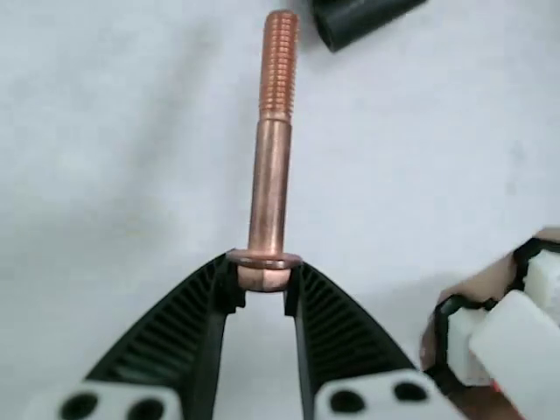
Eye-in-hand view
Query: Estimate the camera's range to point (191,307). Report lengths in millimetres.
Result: Depth: 101 millimetres.
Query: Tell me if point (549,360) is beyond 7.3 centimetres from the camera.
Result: yep
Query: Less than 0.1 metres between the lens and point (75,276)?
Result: nope
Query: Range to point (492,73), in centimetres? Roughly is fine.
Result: The camera is 16 centimetres from point (492,73).
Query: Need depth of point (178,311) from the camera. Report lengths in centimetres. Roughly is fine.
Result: Depth: 10 centimetres.
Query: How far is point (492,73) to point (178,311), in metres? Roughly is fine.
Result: Around 0.15 metres, point to point.
